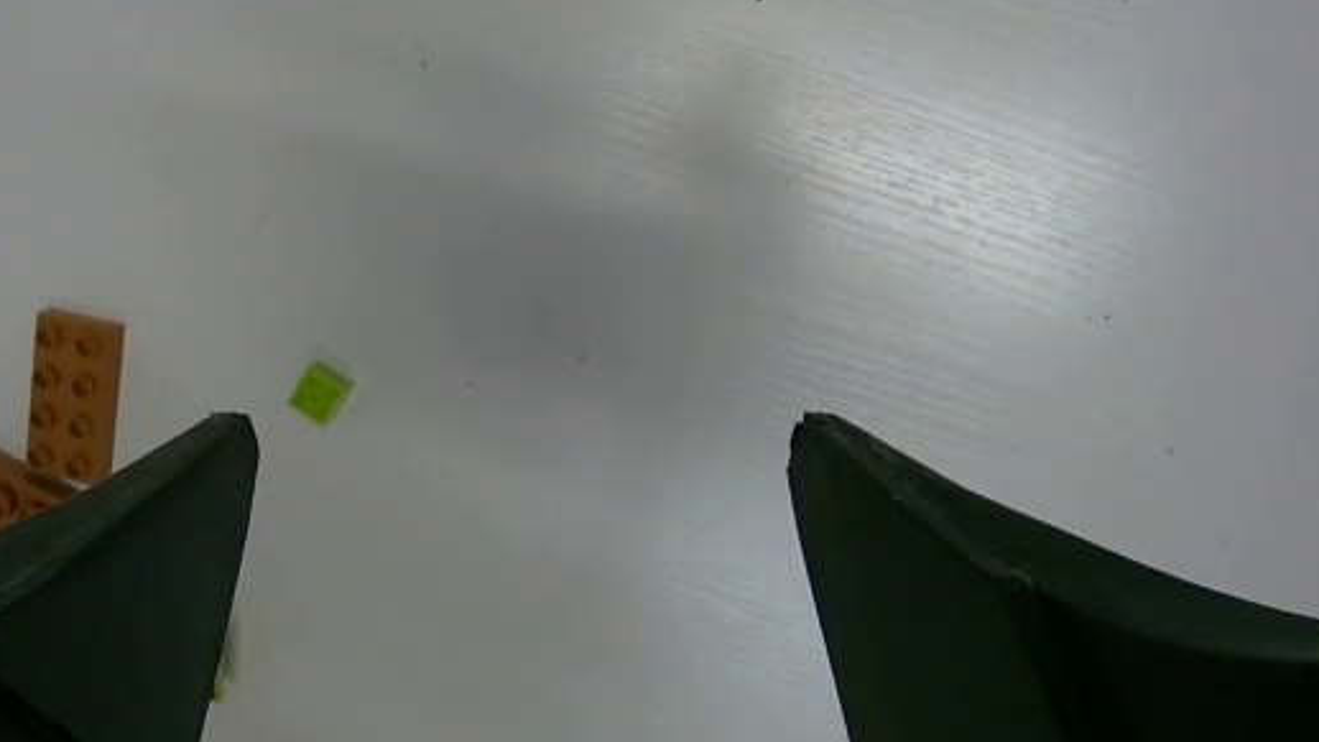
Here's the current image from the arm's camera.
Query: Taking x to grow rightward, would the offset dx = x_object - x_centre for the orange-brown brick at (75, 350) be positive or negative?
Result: Negative
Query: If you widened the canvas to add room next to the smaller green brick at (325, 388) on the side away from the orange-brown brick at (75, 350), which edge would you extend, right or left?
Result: Right
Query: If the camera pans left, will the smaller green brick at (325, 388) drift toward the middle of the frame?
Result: Yes
